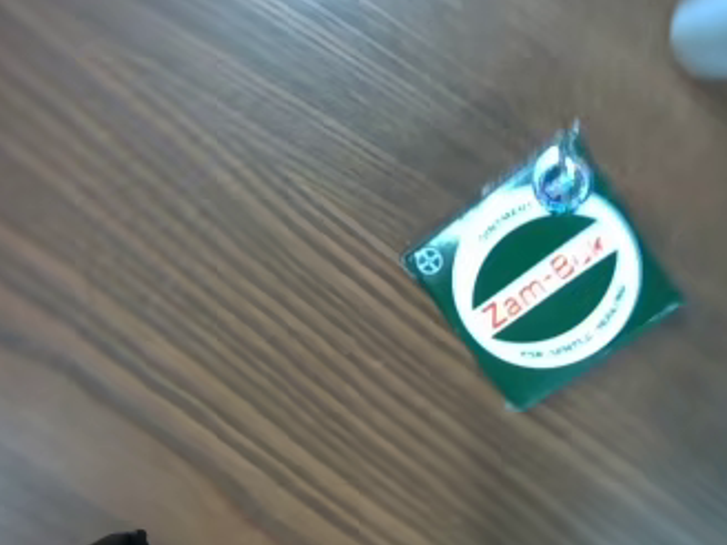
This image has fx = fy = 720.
I want to know how far the spot at (690, 47) is from the camera. Answer: 20.6cm
As seen in the photo, which lies farther from the camera: the spot at (127, 448) or the spot at (599, 297)? Answer: the spot at (127, 448)
Determine whether the spot at (603, 105) or the spot at (508, 453) is closer to the camera. Answer: the spot at (603, 105)
Using depth, how far is the spot at (603, 105) from the spot at (599, 297)? Answer: 6.1cm
Please tell me the depth of the spot at (94, 196) as seen from the camera. Answer: 26.1cm
What's the as-the-crow-flies distance from the spot at (690, 47) to the spot at (127, 448)? Answer: 24.0cm
Estimate how far from the lens the spot at (54, 386) is. Answer: 28.3cm
How far is the spot at (508, 453) to the spot at (94, 196)? Answer: 16.6cm
